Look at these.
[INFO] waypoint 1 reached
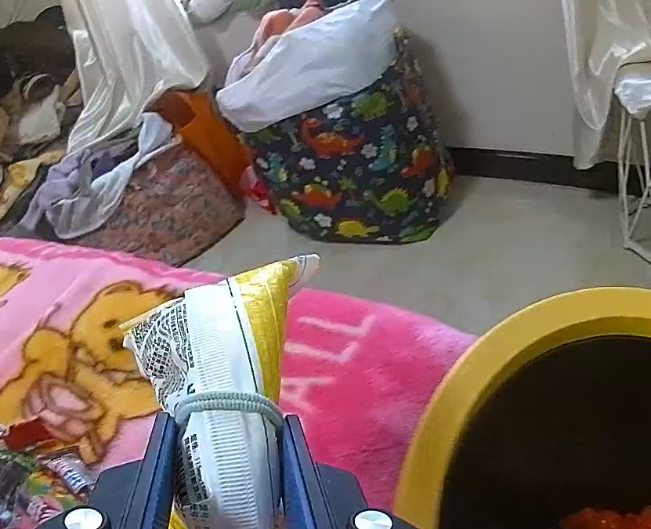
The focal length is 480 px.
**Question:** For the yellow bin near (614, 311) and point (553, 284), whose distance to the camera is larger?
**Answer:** Point (553, 284)

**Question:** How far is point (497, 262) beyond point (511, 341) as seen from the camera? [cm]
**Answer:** 90.9cm

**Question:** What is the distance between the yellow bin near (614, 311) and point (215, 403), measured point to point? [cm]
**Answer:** 23.8cm

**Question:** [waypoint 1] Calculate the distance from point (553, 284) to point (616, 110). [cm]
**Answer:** 45.6cm

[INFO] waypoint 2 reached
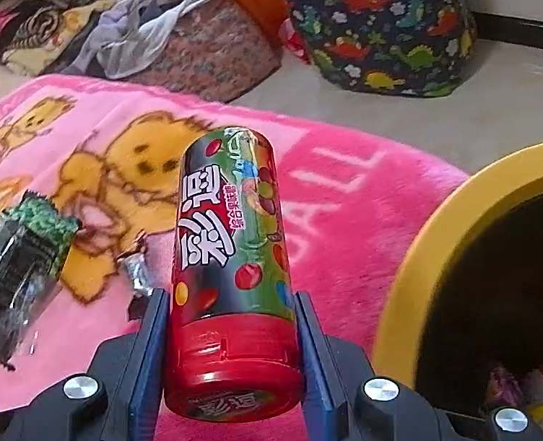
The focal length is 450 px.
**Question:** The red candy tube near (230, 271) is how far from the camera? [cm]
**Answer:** 10.9cm

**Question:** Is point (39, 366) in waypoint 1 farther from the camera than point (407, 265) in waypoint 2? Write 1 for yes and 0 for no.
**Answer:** 1

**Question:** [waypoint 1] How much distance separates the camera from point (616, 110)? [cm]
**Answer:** 96.9cm

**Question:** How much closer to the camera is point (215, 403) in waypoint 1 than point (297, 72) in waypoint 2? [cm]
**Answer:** 138.3cm

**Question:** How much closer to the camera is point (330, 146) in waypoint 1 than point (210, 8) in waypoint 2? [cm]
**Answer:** 22.9cm

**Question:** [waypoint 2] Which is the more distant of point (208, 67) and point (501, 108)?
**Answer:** Point (208, 67)

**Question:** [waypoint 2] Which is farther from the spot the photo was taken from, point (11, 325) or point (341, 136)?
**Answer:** Point (341, 136)

